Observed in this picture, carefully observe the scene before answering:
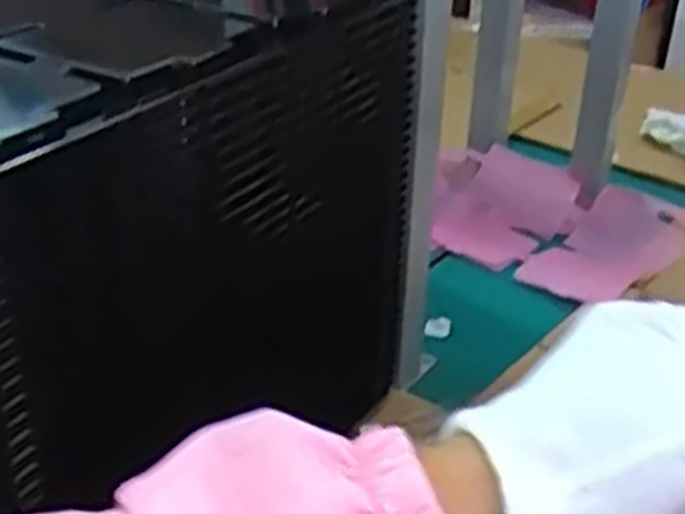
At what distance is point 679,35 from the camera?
2.749 m

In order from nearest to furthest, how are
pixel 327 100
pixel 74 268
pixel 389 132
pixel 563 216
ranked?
1. pixel 74 268
2. pixel 327 100
3. pixel 389 132
4. pixel 563 216

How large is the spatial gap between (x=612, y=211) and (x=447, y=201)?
6.01 inches

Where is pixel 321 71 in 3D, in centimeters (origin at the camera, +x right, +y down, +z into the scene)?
(-1.0, -8.7, 46.3)

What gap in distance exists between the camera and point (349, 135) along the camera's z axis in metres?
0.513

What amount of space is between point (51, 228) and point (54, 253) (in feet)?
0.039

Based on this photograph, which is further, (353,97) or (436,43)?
(436,43)

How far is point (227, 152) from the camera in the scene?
421 millimetres

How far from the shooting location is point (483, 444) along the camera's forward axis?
0.249 m

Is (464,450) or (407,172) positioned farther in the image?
(407,172)

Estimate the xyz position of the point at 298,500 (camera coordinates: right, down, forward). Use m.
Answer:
(-0.010, 0.058, 0.236)

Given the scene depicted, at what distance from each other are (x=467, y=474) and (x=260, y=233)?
248 millimetres

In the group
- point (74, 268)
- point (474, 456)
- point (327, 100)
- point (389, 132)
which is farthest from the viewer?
point (389, 132)

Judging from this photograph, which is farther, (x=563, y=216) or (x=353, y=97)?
(x=563, y=216)

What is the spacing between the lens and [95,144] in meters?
0.348

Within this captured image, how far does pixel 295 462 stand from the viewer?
24.5 cm

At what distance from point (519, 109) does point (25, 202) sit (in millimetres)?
866

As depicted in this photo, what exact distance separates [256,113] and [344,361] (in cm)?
22.7

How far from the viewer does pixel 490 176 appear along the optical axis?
904mm

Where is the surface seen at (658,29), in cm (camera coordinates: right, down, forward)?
(87.0, -62.6, 270.7)

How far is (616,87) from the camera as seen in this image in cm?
87.6

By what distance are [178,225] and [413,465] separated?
0.201m

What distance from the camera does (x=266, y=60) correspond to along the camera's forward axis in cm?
42.5
